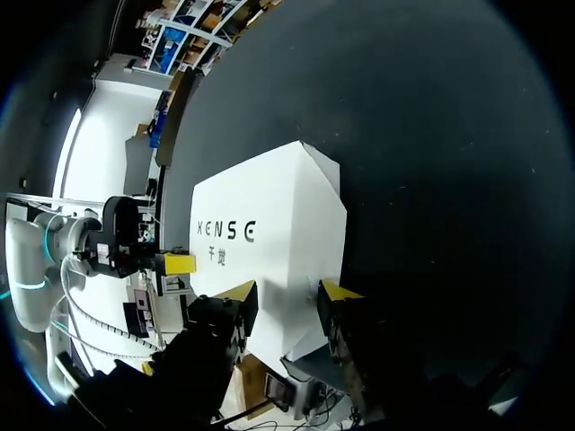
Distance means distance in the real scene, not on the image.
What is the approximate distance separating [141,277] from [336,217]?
126.80 inches

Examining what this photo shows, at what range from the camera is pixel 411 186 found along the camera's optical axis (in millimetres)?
95

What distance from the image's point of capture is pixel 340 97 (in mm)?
134

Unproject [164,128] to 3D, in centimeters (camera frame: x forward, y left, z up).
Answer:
(140.3, 121.0, 84.7)

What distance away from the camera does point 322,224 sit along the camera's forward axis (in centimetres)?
11.5

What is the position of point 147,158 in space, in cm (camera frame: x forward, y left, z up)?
(227.9, 224.3, 91.2)

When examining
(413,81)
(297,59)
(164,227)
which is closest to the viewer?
(413,81)

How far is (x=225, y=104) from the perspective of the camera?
30.4 cm

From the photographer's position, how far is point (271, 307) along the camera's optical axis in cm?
11.3

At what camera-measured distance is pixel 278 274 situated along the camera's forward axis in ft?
0.363

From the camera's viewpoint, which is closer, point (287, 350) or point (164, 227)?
point (287, 350)

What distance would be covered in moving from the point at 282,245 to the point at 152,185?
1.498 meters

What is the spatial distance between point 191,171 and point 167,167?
3.516 feet

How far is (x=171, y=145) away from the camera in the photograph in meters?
1.503

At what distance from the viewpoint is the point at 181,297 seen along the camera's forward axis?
113.68 inches

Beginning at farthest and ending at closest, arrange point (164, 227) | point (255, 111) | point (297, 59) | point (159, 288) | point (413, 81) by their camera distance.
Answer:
point (159, 288), point (164, 227), point (255, 111), point (297, 59), point (413, 81)

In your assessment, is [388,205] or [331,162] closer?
[388,205]

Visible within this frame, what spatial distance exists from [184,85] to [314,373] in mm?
2461

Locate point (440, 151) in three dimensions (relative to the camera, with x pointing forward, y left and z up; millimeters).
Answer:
(81, -90, 39)

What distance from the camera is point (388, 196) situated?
0.345ft

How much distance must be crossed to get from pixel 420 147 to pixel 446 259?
0.068 meters

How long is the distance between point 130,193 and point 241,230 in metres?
3.183
